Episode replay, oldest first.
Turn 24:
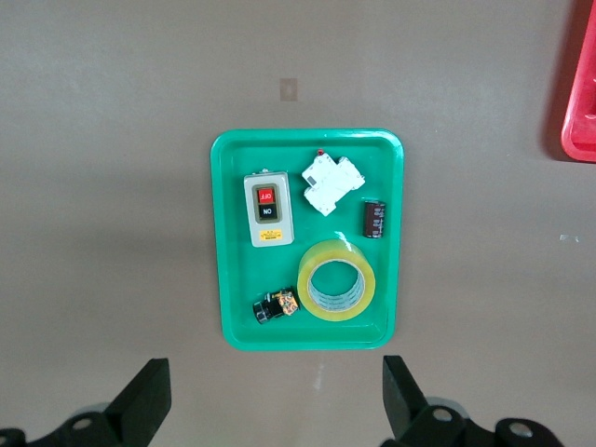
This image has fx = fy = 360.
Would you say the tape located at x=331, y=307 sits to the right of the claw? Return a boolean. true
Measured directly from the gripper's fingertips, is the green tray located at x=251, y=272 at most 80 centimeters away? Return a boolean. true
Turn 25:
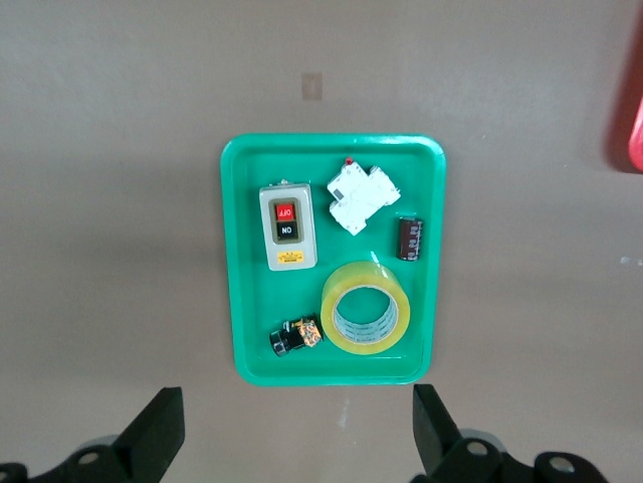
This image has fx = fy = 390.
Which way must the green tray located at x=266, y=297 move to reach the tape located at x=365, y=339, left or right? right
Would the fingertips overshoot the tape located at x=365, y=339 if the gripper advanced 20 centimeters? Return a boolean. false
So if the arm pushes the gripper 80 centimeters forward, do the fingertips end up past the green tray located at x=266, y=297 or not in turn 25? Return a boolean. true
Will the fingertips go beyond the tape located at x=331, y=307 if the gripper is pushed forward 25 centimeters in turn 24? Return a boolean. false
